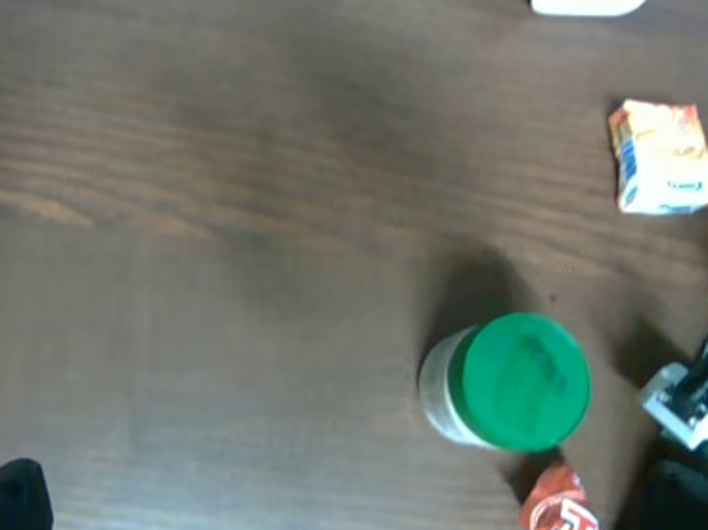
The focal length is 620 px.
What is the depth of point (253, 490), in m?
0.350
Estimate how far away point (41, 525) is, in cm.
10.1
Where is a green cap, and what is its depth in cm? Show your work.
Position in the image: (519, 370)
Edges: (450, 382), (588, 382)
Span in pixels = 588 - 450 = 138 px
True span ≈ 6.7 cm
Depth = focal length * true span / span in pixels = 620 * 6.7 / 138 = 30.1 cm
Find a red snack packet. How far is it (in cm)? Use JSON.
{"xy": [557, 521], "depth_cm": 34.8}
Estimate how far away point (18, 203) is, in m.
0.366
